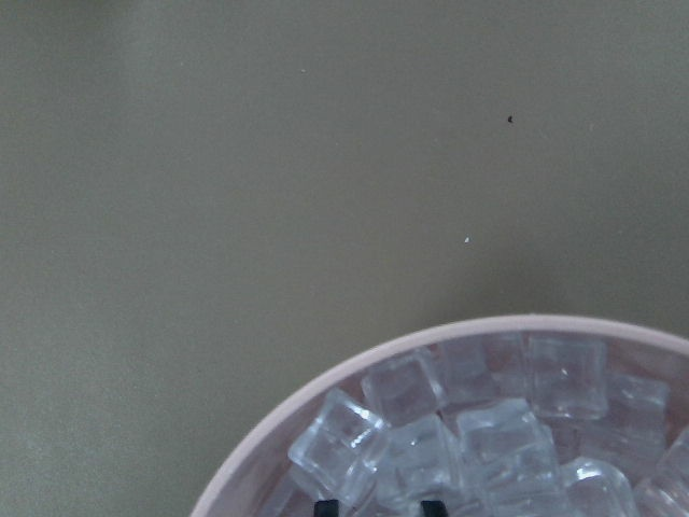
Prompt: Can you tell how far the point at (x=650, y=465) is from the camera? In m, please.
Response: approx. 0.176 m

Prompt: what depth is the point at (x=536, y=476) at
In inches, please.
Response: approx. 6.8 in

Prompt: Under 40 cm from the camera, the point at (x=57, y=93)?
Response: yes

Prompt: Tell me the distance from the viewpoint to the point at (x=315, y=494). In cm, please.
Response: approx. 17.1 cm

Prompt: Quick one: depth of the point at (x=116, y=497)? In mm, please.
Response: approx. 233 mm

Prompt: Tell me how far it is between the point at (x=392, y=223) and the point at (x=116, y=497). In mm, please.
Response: approx. 180 mm

